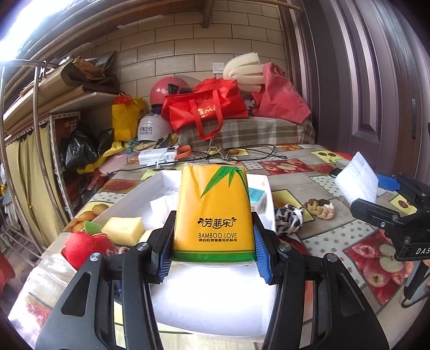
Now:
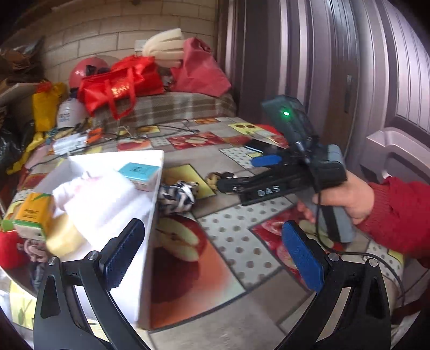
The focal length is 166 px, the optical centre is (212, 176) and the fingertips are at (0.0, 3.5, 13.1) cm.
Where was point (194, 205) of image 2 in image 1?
[300, 228]
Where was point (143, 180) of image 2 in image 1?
[253, 202]
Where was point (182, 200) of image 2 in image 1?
[293, 222]
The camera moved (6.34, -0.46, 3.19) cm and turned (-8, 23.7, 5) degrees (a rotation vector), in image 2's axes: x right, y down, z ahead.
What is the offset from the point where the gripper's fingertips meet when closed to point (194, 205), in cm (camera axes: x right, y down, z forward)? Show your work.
Match in image 1: (300, 228)
Lens distortion: too large to triangulate
Estimated depth ≈ 24.7 cm
Right of the camera = (x - centre x) × depth / focal length = (194 - 212) × 24.7 / 166 = -2.7 cm
Down from the camera = (y - centre y) × depth / focal length = (205 - 176) × 24.7 / 166 = 4.3 cm
From the fingertips = (right, down, depth) - fingertips = (-2.7, 4.3, 24.7) - (0.0, 3.5, 13.1) = (-2.7, 0.8, 11.6) cm
Would closing now pinch that exact spot? no
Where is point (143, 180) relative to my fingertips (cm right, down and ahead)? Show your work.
Match in image 1: (253, 202)
Lens distortion: too large to triangulate
Estimated depth ≈ 24.3 cm
Right of the camera ≈ -10.8 cm
Down from the camera ≈ 0.6 cm
From the fingertips = (right, down, depth) - fingertips = (-10.8, 0.6, 24.3) - (0.0, 3.5, 13.1) = (-10.8, -2.9, 11.2) cm
Would closing now pinch that exact spot? no
